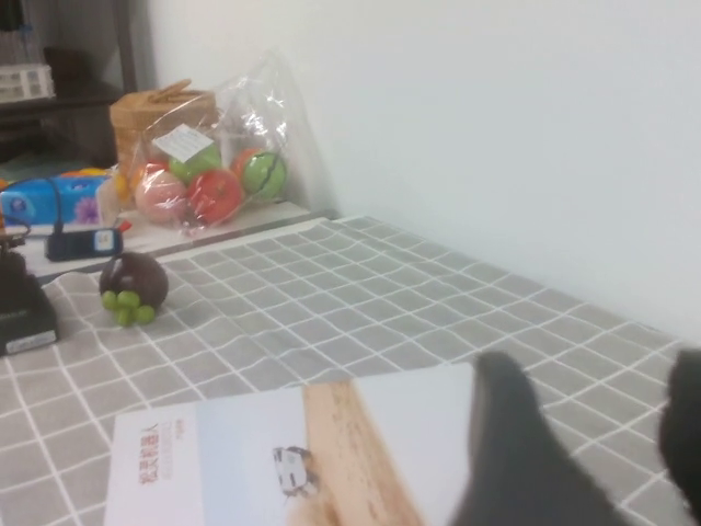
(1) Could you estimate how far pixel (420, 87) is from the camera?
Solution: 835 mm
(2) Which one is deeper in the image, pixel (152, 247) or pixel (616, 297)?
Solution: Pixel (152, 247)
(3) I need to know which of pixel (435, 126) and pixel (159, 300) is farther from the camera.
Solution: Pixel (435, 126)
(4) How far away does pixel (605, 159) sit from the point where this was shot?
Solution: 649 mm
(5) Pixel (644, 342) is how far from the camera?
Solution: 606 mm
